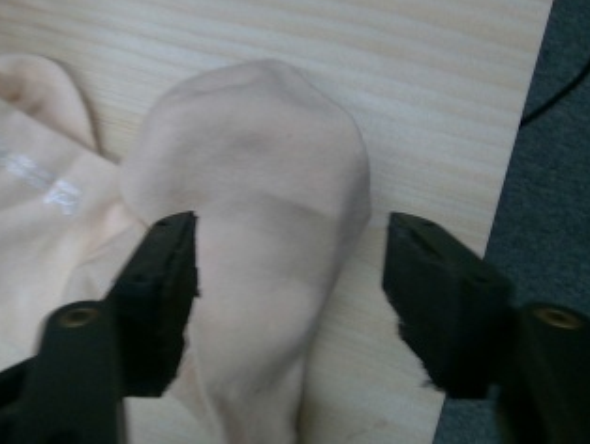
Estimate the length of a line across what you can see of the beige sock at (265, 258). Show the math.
Physical size ≈ 13.6 cm
Edge pixels: (218, 70), (300, 397)
Size in the image = √((300 − 218)² + (397 − 70)²) = 337 px
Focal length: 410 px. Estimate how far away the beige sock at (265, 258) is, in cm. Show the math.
Distance from the camera = focal length × physical size ÷ size in the image = 410 × 13.6 ÷ 337 = 16.5 cm
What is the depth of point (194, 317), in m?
0.16
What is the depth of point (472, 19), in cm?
16.6
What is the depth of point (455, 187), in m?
0.16
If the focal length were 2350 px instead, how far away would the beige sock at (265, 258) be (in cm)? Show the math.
Distance from the camera = focal length × physical size ÷ size in the image = 2350 × 13.6 ÷ 337 = 94.8 cm
